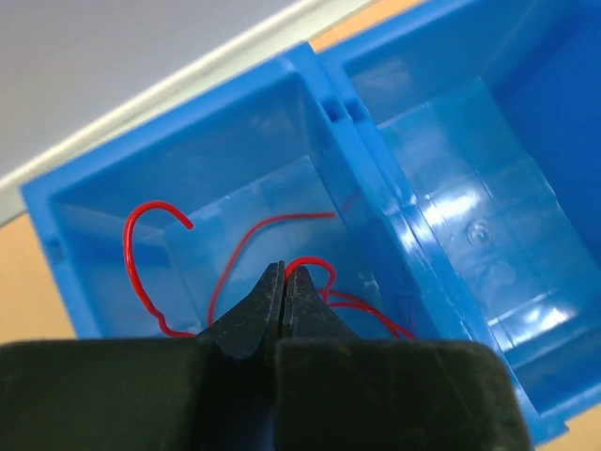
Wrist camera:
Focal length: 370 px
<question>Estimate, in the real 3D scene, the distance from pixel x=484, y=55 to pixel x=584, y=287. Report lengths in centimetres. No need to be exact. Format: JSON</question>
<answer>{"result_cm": 18}</answer>
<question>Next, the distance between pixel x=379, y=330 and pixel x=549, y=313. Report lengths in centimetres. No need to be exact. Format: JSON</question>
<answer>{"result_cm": 12}</answer>
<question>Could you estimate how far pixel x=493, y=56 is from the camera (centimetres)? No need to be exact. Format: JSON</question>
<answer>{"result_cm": 26}</answer>
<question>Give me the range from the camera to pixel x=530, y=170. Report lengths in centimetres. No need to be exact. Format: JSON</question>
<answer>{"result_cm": 28}</answer>
